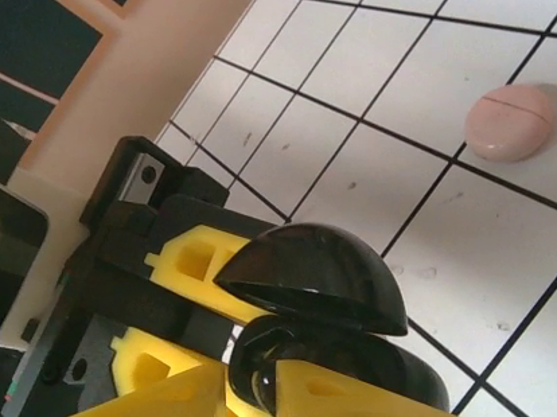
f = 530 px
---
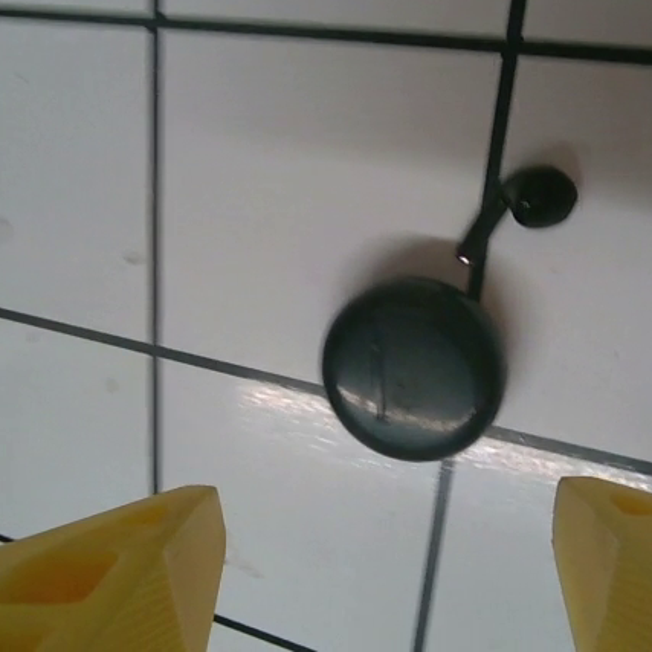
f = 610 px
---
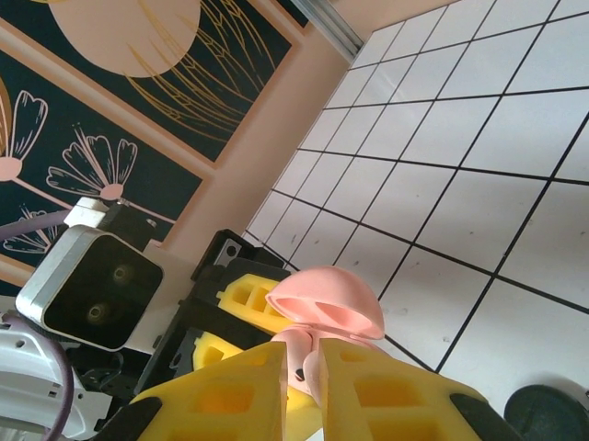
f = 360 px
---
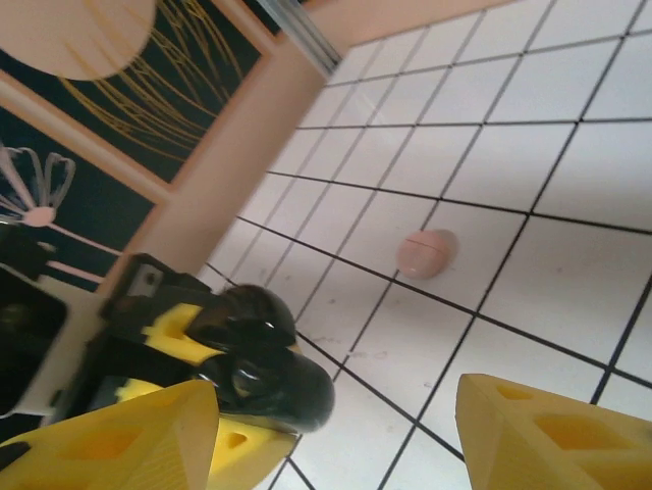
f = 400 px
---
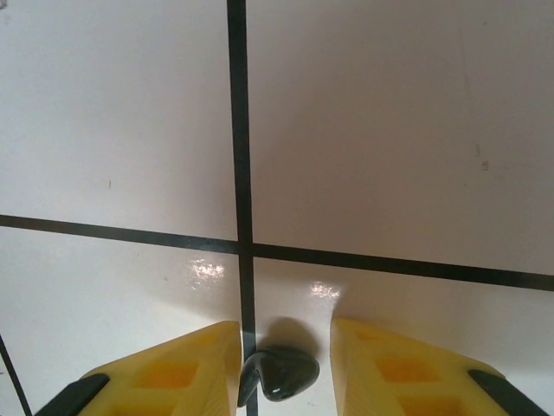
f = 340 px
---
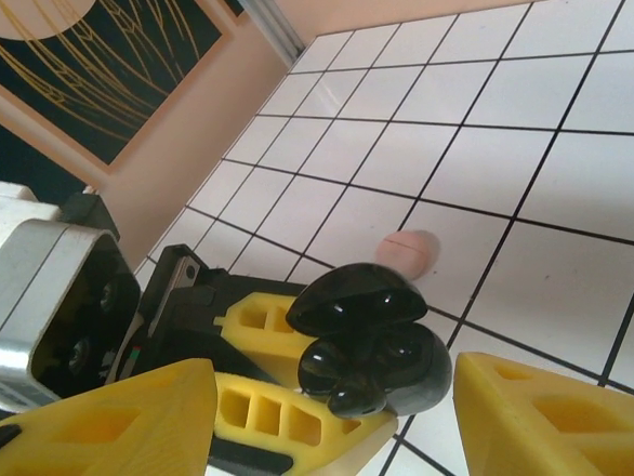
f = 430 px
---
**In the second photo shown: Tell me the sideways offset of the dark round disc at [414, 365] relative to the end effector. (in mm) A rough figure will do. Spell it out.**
right eight millimetres

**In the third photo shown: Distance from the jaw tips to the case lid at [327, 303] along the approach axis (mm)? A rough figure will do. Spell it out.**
twenty-one millimetres

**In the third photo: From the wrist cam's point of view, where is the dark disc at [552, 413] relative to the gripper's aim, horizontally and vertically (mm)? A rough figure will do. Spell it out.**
right one hundred sixty-two millimetres, then down one hundred thirty-eight millimetres

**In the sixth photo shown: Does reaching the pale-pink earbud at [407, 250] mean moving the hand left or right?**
right

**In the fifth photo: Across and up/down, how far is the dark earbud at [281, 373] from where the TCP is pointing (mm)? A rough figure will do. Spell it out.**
left one millimetre, then down seven millimetres

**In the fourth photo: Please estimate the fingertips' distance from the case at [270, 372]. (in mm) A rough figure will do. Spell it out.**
twenty-nine millimetres

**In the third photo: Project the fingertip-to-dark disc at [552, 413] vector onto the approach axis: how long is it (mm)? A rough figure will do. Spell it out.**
eighty-four millimetres

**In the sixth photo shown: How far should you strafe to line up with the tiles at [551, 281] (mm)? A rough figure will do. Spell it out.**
right one hundred sixty-seven millimetres

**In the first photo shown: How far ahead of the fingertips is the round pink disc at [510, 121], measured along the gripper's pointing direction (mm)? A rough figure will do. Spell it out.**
two hundred twenty-seven millimetres

